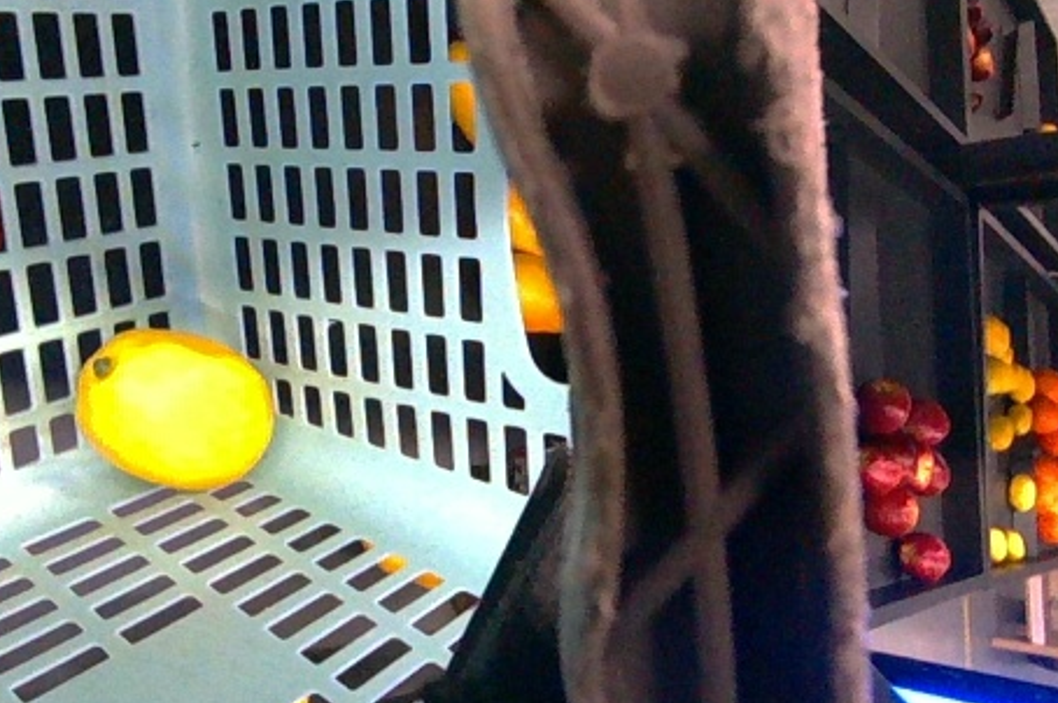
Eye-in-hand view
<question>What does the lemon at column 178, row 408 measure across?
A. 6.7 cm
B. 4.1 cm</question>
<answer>A</answer>
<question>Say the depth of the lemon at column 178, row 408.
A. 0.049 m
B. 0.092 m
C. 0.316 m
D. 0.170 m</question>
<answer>C</answer>
